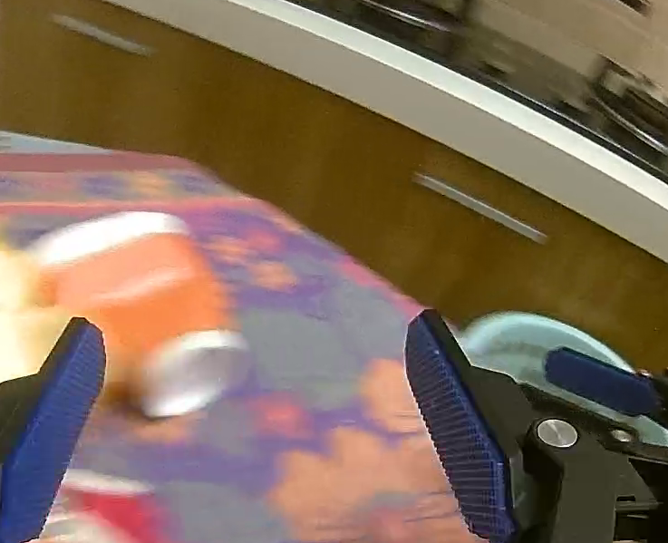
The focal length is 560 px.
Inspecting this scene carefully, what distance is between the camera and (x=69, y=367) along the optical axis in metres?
0.10

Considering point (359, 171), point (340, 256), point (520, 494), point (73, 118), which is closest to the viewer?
point (520, 494)

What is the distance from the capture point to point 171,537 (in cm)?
22.8

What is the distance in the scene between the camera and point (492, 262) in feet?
1.95

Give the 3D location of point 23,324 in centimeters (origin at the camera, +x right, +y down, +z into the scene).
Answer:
(-15.2, 3.1, 24.6)

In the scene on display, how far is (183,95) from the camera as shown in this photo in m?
0.60

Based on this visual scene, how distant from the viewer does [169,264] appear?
0.31m

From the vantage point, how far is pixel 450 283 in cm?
62.5

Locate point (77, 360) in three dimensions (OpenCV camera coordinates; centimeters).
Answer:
(-5.0, 1.9, 10.2)

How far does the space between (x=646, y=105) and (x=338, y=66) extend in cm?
48.7

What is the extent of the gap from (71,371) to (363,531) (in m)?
0.21

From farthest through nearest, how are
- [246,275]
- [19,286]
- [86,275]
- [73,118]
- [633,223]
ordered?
[73,118] → [633,223] → [246,275] → [86,275] → [19,286]

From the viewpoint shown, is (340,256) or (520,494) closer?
(520,494)

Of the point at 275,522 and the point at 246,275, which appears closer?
the point at 275,522

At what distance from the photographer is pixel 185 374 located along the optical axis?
26.2 centimetres

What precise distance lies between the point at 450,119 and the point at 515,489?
18.78 inches

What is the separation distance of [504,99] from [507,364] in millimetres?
285

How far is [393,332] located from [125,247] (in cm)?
18.6

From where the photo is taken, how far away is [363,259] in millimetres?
644

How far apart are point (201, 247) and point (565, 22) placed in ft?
2.94

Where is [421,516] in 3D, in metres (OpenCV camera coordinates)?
(0.050, 0.133, 0.280)

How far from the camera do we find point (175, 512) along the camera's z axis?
23.8 centimetres
